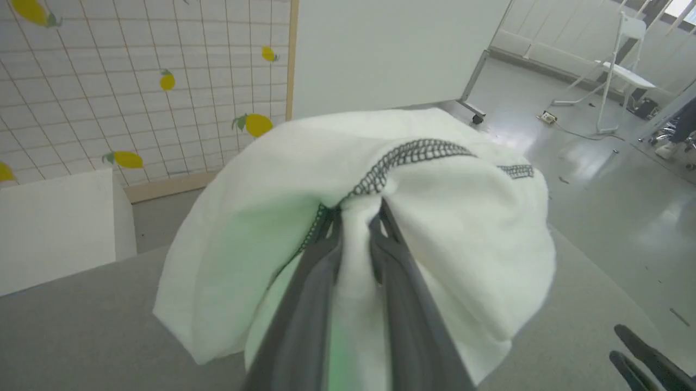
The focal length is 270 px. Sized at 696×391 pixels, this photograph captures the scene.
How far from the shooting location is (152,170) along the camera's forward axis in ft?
2.316

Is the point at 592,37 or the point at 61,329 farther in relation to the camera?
the point at 592,37

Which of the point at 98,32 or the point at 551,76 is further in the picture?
the point at 551,76

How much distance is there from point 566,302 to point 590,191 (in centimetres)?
127.1

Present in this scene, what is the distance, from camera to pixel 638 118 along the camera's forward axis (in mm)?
2205

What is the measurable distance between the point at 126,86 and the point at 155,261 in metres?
0.456

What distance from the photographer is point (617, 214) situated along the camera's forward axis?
1.206 metres

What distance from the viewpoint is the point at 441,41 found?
3.913ft

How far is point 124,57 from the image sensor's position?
1.682ft

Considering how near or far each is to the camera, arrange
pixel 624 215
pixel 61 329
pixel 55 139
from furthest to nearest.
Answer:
pixel 624 215
pixel 55 139
pixel 61 329

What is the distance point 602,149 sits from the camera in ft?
5.367

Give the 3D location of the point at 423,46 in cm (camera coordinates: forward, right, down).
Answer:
(115.5, 33.5, -61.1)

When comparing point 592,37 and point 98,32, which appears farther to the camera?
point 592,37

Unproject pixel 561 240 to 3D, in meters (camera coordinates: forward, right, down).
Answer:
(0.506, 0.418, 0.106)

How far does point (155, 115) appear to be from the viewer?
0.619m

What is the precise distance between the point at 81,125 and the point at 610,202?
2.010m

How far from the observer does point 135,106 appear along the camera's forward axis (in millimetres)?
582

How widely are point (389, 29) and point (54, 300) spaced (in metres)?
1.134

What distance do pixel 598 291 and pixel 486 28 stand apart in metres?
1.318

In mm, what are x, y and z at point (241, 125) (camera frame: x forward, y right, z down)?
(754, -297, -173)

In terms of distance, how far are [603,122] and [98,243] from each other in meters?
2.921

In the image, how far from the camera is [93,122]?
557 mm

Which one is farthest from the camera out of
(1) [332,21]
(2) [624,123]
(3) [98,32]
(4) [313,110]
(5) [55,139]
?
(2) [624,123]
